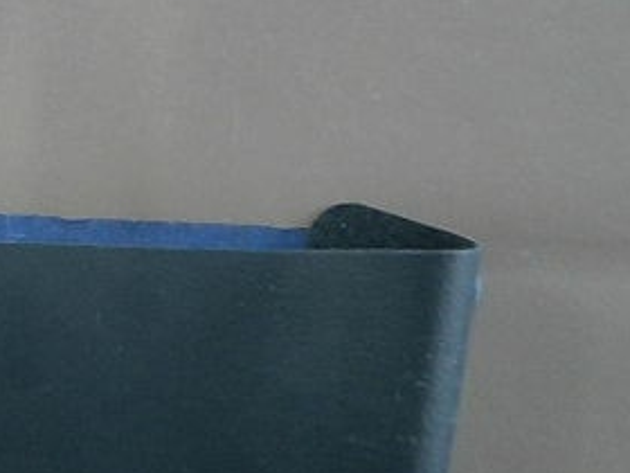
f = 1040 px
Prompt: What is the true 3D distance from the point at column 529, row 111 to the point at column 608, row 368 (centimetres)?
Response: 6.2 cm

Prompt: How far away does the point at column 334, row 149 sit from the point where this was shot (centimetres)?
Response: 26.2 cm

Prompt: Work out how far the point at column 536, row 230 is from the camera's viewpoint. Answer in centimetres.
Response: 25.2 cm

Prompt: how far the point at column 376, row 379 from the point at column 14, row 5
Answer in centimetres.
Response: 14.3 cm

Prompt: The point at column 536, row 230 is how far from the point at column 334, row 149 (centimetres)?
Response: 5.3 cm

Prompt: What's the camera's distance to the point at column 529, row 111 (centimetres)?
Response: 25.2 cm

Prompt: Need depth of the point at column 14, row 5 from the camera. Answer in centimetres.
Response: 28.2 cm

